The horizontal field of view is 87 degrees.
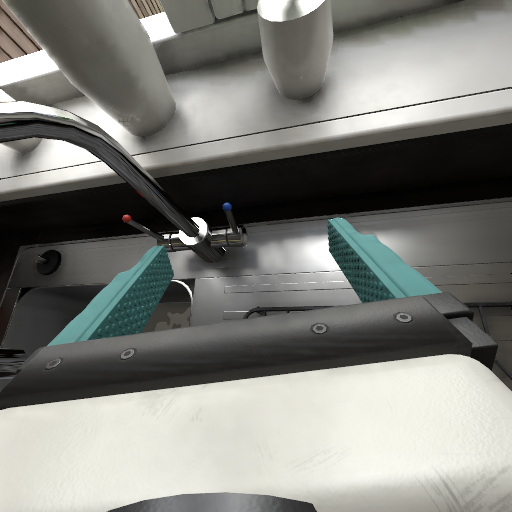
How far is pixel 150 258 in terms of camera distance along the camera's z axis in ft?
0.54

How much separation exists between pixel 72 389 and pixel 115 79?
34.4cm

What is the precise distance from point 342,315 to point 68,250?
0.61 metres

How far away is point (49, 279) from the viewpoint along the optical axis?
0.52m

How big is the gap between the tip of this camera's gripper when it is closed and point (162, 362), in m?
0.12

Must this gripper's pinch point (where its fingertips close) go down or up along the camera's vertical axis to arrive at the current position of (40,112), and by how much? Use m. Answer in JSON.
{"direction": "up", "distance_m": 0.090}

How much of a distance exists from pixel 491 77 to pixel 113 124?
48.3cm

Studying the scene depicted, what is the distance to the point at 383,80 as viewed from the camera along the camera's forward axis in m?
0.32

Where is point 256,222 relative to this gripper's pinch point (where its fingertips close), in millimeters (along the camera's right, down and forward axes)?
(7, -52, 269)

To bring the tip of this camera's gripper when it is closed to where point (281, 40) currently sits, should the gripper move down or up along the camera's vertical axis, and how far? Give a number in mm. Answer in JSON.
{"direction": "up", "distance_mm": 212}

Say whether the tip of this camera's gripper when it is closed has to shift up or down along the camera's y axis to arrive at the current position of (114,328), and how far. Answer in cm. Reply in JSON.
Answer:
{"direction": "down", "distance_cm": 3.6}

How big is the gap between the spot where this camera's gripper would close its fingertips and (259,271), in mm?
235

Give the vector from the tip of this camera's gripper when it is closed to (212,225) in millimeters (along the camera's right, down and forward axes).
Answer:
(-71, -49, 289)

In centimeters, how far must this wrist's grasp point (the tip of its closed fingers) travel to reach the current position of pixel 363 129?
21.5

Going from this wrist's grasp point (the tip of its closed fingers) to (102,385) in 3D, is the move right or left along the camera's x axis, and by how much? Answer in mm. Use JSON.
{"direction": "left", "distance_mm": 30}

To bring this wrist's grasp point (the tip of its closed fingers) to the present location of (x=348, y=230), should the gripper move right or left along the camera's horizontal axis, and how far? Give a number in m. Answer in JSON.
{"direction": "right", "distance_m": 0.058}

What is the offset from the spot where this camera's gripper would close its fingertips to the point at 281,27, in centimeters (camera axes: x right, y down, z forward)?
(3.0, -21.6, 7.4)

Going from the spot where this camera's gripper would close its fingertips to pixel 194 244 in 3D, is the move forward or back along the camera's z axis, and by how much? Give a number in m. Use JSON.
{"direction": "forward", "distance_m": 0.190}

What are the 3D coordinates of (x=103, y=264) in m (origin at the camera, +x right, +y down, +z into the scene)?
(-0.283, 0.016, 0.499)

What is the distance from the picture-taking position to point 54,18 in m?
0.24
